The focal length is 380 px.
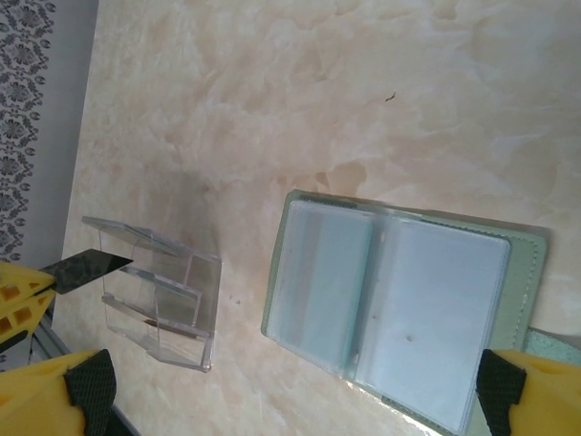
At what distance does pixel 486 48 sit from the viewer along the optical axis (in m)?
0.19

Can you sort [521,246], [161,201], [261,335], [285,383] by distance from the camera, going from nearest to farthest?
[521,246], [285,383], [261,335], [161,201]

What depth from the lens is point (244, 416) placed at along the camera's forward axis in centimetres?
28.0

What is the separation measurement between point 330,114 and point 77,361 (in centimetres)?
21.1

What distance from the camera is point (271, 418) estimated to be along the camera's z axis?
261 millimetres

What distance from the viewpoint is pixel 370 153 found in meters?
0.23

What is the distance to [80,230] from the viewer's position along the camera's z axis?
1.804 ft

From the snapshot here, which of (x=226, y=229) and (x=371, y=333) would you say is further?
(x=226, y=229)

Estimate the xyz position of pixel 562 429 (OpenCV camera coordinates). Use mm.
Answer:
(48, 37, 64)

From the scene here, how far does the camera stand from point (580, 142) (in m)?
0.16

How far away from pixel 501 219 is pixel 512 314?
0.04 m

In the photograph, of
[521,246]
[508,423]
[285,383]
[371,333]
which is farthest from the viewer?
[285,383]

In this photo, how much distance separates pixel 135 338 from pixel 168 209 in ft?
0.48

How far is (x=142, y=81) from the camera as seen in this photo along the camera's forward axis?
453 millimetres

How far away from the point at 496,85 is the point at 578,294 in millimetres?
103

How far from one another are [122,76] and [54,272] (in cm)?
31.2

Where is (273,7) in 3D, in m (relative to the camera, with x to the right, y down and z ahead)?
(-0.013, -0.168, 0.302)

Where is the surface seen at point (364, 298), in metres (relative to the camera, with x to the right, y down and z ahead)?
(0.042, 0.046, 0.212)

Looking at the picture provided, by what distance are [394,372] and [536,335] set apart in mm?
71

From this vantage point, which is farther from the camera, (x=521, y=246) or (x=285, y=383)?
(x=285, y=383)

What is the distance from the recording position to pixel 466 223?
0.18 metres

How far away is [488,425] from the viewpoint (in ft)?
0.29

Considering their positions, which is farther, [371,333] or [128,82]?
[128,82]
